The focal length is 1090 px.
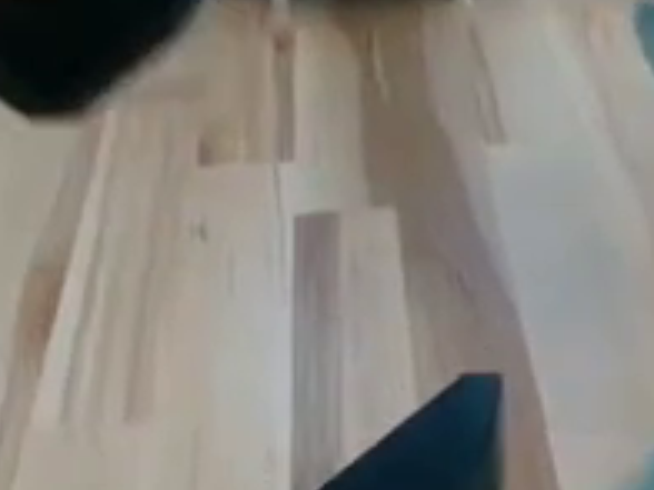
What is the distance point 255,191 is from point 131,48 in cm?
29.2

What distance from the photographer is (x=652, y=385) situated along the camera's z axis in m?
0.381

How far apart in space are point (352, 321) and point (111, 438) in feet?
0.309

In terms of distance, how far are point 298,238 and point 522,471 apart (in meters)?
0.151

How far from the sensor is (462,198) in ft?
1.558

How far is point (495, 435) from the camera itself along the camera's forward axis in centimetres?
9.1

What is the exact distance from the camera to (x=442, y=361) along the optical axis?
39.9 cm

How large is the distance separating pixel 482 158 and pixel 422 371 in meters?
0.141

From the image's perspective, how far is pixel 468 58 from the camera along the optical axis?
1.876 feet

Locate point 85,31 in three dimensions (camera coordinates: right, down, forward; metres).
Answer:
(-0.039, -0.035, 0.191)

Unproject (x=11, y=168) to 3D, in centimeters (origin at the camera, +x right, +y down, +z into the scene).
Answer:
(-13.2, -3.4, 50.9)

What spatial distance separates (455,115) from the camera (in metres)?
0.529

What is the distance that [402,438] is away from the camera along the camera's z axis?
89 millimetres

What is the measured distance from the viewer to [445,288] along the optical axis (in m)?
0.430

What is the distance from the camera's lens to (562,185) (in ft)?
1.575

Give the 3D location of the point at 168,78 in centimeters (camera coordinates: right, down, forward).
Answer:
(-7.5, -8.3, 56.7)
